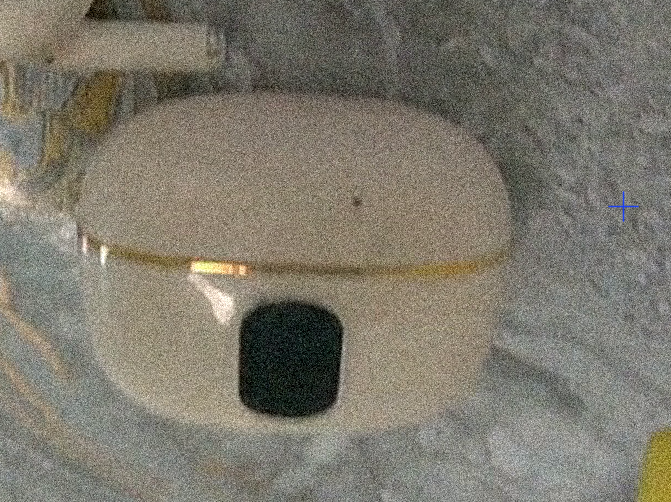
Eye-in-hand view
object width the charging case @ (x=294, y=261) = 50 millimetres.
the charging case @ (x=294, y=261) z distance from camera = 97 millimetres.
